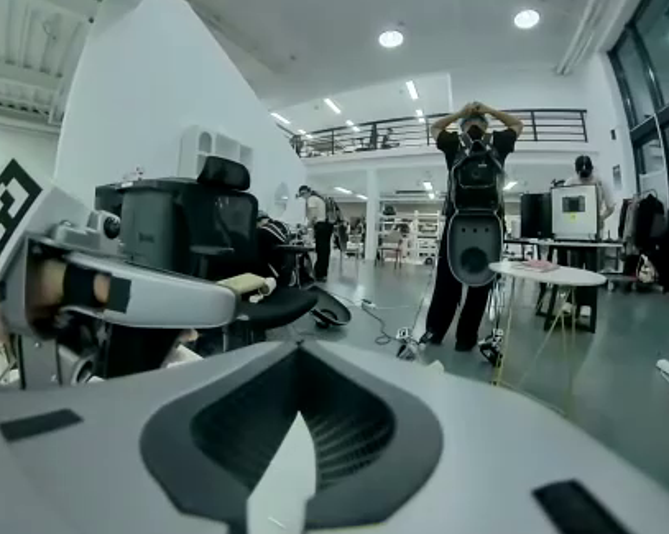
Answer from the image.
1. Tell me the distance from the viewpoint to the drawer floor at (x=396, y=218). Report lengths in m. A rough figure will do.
I don't see any drawer floor in this image.
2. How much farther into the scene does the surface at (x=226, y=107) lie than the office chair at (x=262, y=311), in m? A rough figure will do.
roughly 1.7 m
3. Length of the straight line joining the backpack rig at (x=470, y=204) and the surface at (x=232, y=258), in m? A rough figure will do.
roughly 1.5 m
